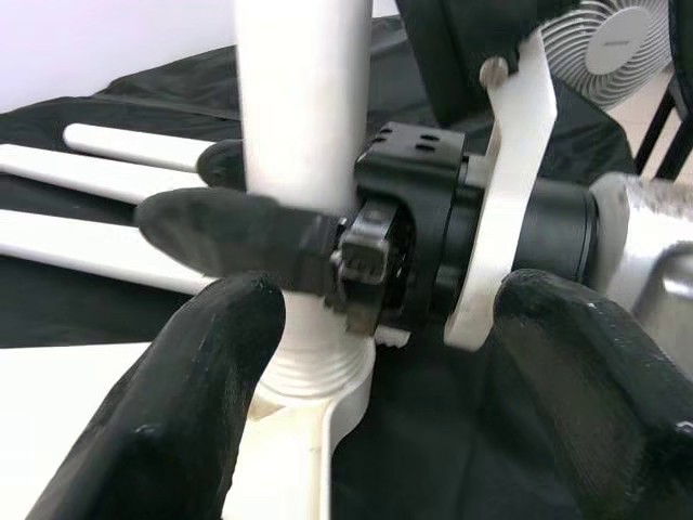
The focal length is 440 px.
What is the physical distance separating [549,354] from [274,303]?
0.06 metres

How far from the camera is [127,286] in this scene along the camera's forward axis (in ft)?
0.85

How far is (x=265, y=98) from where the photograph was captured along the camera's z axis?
0.13 m

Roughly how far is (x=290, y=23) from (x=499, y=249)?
82 mm

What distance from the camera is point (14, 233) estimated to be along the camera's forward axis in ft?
0.86

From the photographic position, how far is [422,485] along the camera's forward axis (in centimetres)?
18.0

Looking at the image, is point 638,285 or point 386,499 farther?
point 386,499

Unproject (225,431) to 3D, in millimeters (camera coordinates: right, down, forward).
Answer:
(-19, 26, 66)

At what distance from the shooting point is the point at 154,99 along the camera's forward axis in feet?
1.68

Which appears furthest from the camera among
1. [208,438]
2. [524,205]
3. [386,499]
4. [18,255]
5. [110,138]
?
[110,138]

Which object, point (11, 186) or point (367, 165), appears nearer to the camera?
point (367, 165)

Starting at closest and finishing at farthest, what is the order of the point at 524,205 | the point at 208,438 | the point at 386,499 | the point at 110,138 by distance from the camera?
1. the point at 208,438
2. the point at 524,205
3. the point at 386,499
4. the point at 110,138

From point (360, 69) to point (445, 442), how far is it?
15.6cm

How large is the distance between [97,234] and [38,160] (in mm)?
137

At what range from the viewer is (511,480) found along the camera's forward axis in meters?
0.18

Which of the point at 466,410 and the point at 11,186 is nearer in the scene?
the point at 466,410

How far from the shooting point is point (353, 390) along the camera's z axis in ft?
0.62

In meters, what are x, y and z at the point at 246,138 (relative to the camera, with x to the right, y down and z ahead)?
(-0.034, -0.038, 0.140)

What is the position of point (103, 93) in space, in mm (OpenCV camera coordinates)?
(-311, -205, 541)

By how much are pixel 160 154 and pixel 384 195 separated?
29.1 centimetres

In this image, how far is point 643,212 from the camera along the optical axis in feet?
0.37

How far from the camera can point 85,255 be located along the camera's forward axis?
9.95 inches

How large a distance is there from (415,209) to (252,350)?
0.203 feet
